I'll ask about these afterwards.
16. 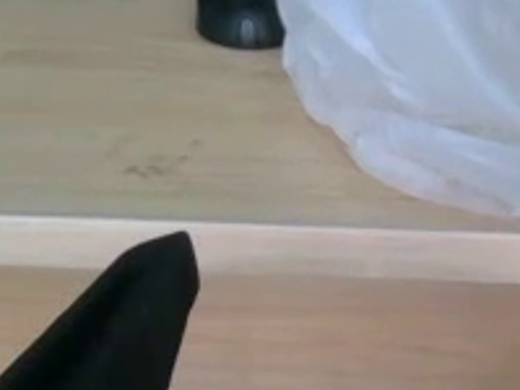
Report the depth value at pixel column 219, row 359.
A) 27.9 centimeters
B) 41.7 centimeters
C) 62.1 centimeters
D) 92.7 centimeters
D
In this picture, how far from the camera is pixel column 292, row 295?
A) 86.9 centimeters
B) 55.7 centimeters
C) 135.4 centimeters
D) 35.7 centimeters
A
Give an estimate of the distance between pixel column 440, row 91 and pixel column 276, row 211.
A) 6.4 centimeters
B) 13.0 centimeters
A
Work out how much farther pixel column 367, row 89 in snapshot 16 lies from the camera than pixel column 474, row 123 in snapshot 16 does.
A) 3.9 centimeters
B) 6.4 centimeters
A
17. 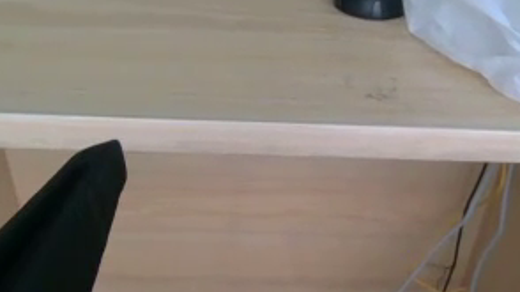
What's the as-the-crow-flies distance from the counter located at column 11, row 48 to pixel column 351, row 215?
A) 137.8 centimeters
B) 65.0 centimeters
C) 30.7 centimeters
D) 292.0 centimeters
B
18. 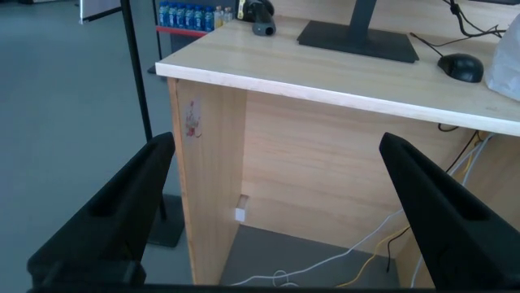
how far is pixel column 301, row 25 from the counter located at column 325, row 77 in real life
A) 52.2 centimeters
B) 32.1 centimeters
B
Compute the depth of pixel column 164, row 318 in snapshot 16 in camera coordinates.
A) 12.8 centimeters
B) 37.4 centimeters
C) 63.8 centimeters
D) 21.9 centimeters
A
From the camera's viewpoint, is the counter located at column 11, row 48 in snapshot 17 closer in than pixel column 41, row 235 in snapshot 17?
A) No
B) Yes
A
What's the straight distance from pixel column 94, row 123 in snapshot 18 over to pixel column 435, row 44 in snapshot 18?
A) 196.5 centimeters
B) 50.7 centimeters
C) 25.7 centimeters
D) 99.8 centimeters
A
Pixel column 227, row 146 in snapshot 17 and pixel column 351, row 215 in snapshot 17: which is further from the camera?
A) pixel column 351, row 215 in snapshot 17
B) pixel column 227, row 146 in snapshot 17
A
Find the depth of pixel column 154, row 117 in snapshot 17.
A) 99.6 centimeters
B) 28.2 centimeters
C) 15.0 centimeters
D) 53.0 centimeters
B
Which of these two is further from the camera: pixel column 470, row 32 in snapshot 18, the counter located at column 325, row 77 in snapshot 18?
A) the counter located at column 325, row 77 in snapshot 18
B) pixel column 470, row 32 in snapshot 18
B
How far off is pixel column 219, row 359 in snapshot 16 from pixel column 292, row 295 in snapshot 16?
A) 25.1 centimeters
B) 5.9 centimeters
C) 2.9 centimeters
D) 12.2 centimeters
D
